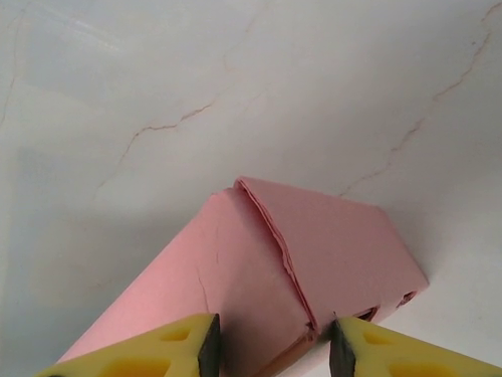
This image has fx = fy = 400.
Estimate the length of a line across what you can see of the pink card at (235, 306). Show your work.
Physical size ≈ 4.2 cm
Endpoints: (186, 226), (276, 372)
Size in the image = √((276 - 186)² + (372 - 226)²) = 172 px
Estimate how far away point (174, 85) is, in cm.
26.0
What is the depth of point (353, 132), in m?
0.188
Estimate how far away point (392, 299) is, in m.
0.120
